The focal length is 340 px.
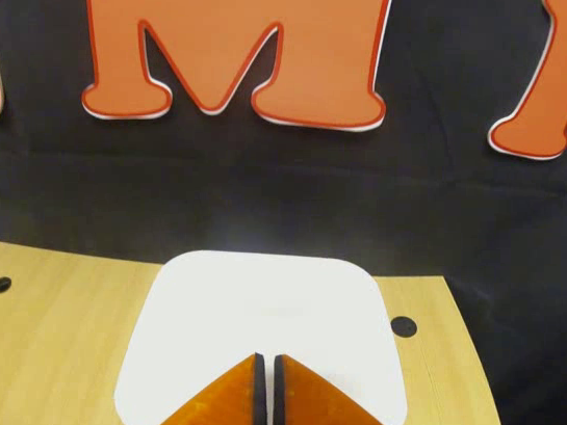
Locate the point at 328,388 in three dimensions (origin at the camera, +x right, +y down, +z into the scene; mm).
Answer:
(20, 82, 120)

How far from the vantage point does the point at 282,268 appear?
306mm

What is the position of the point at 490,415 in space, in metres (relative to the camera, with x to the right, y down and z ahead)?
(0.355, 0.378, 0.376)

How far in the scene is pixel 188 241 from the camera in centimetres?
56.1

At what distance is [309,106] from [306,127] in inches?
1.22

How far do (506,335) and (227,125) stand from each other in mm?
758

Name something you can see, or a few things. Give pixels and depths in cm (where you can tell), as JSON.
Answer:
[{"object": "bin", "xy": [261, 333]}, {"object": "closed white lid", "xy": [313, 301], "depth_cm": 29.7}]

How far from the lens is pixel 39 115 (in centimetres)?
34.7

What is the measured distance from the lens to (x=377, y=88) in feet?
1.092

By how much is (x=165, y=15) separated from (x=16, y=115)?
0.282 meters

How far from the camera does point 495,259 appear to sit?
568 mm

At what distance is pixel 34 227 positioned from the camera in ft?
1.809

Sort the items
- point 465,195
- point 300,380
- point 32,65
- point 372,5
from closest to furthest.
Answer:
point 300,380
point 372,5
point 32,65
point 465,195

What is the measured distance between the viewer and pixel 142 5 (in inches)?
9.92

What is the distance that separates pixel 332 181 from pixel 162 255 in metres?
0.360

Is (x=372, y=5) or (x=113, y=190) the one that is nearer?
(x=372, y=5)

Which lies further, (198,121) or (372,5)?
(198,121)

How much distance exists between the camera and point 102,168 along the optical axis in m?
0.428
